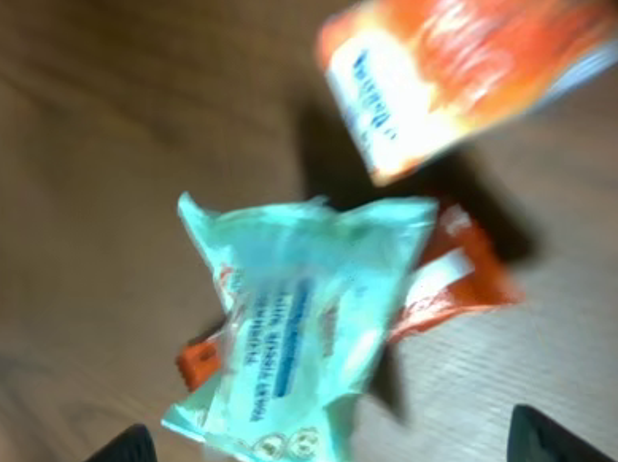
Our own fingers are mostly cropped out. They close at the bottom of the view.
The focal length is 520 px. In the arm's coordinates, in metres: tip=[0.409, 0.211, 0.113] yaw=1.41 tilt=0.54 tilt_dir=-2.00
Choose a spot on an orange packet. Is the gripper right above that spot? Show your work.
Orange packet: at (461, 283)
Where the gripper would land: (464, 301)
Offset right in the picture ≈ -0.002 m
Offset up in the picture ≈ 0.006 m
Picture right, in the arm's axes = (cos(yaw), sin(yaw)) = (cos(1.41), sin(1.41)) = (0.160, 0.987)
Picture up, in the arm's axes = (-sin(yaw), cos(yaw)) = (-0.987, 0.160)
Move = offset right × picture right + offset up × picture up = -0.002 × (0.160, 0.987) + 0.006 × (-0.987, 0.160) = (-0.006, -0.001) m
New position = tip + move = (0.409, 0.211) + (-0.006, -0.001) = (0.403, 0.210) m
Distance to move = √((-0.006)² + (-0.001)²) = 0.006 m
Lined up (within 0.02 m)? 0.006 < 0.02, so yes
